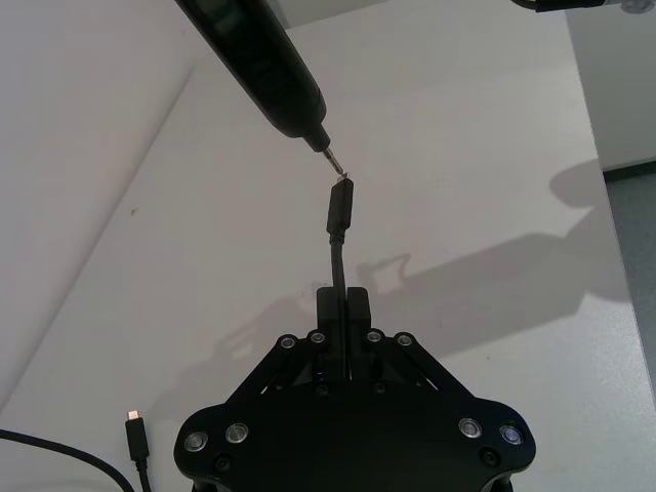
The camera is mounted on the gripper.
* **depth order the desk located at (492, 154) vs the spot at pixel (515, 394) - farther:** the desk located at (492, 154)
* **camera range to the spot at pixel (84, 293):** 40.6 cm
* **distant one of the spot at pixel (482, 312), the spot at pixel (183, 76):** the spot at pixel (183, 76)
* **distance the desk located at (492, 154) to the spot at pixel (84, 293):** 43.0 cm
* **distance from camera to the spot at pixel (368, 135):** 45.6 cm
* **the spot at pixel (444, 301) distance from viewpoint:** 29.5 cm
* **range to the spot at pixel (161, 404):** 29.2 cm
